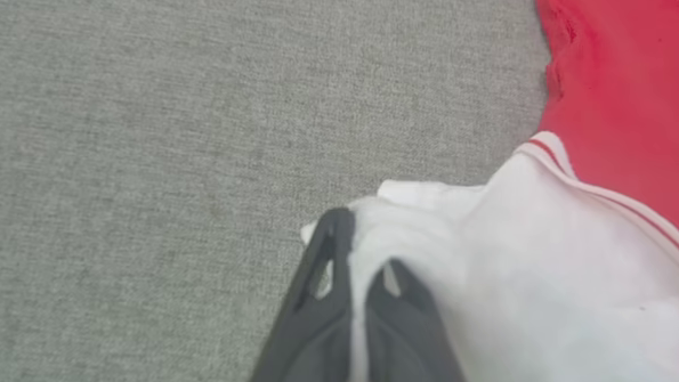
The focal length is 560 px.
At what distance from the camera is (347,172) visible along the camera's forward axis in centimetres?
18.9

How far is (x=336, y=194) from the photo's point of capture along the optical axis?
7.27 inches

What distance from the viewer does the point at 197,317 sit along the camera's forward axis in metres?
0.16

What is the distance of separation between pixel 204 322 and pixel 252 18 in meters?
0.12

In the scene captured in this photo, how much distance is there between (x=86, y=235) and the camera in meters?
0.17

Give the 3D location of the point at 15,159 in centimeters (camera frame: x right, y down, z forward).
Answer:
(-10.1, -1.0, 17.9)

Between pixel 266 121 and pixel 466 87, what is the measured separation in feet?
0.26

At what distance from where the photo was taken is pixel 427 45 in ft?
0.73

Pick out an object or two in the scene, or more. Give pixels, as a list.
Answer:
- white sleeve (589, 362)

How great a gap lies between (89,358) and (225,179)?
0.06m

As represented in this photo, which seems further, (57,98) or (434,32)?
(434,32)

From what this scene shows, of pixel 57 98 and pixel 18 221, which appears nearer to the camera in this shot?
pixel 18 221

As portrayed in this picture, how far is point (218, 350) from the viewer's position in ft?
0.53

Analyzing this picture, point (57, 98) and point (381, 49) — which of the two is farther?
point (381, 49)

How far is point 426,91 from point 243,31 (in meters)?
0.07

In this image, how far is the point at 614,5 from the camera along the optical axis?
0.808 feet

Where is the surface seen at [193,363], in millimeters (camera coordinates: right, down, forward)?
(-40, 48, 159)

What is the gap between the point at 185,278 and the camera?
16.8 cm
